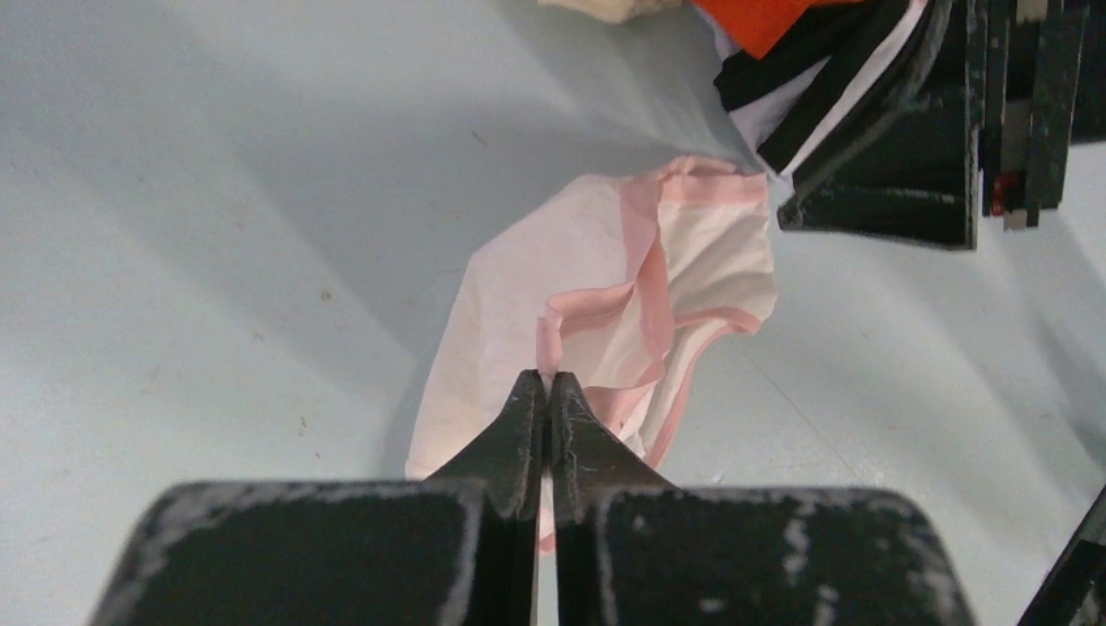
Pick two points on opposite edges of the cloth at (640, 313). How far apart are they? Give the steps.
Physical size: about 17.2 cm
Endpoints: (447, 322), (772, 307)
Apparent size = sqrt((772 - 447)^2 + (322 - 307)^2) = 325 px
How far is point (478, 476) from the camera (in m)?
0.080
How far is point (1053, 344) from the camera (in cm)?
39.7
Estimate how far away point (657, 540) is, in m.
0.033
